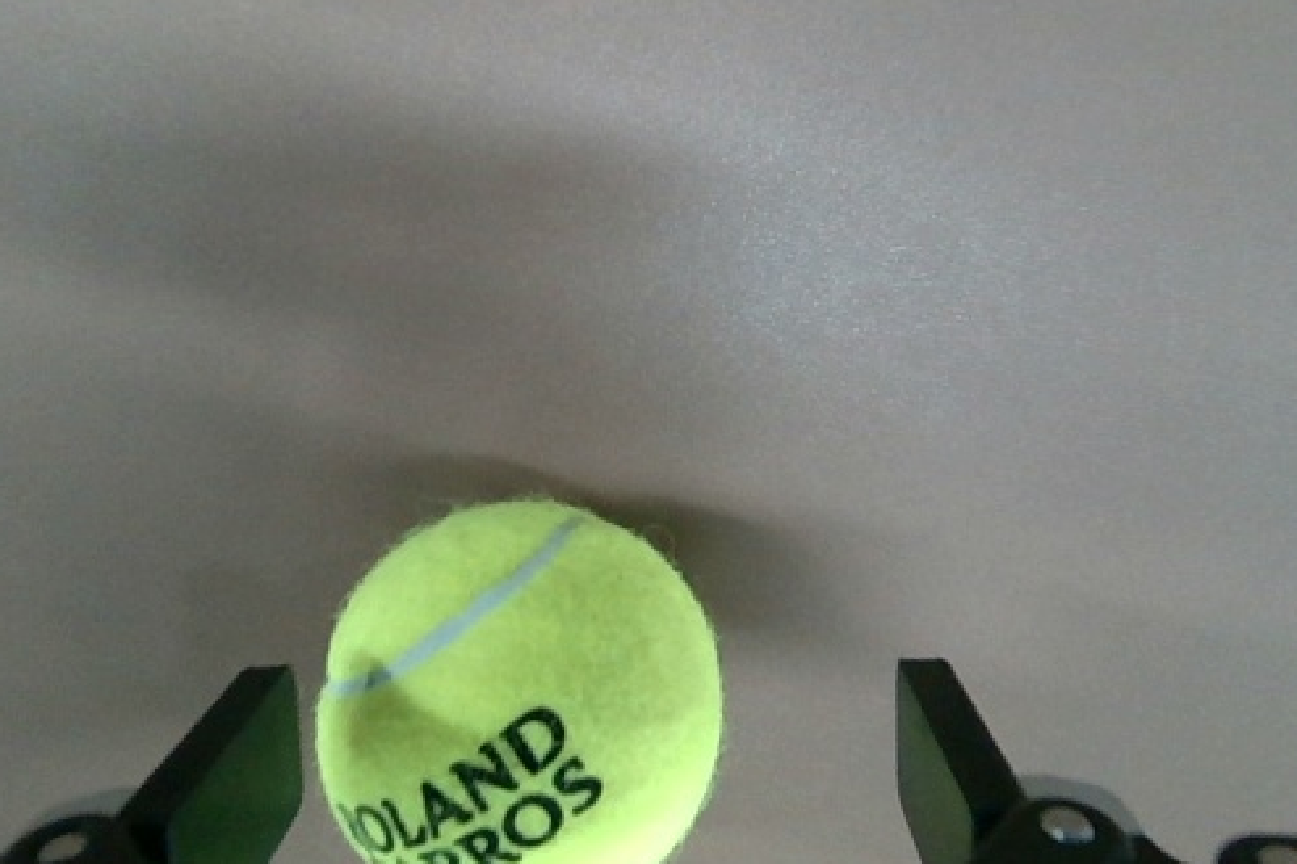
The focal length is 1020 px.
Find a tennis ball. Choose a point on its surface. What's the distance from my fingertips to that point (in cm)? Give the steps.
Where the fingertips would meet: at (598, 681), depth ≈ 16.4 cm
Tennis ball: at (521, 707), depth ≈ 14.3 cm
Forward = object depth − fingertip depth = 14.3 − 16.4 = -2.1 cm
Right of the fingertips ≈ -1.0 cm
Down from the fingertips ≈ -0.4 cm
Straight-line distance = √(forward² + right² + down²) = √((-2.1)² + (-1.0)² + (-0.4)²) = 2.4 cm
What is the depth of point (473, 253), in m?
0.195
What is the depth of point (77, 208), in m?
0.189
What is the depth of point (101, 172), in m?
0.188
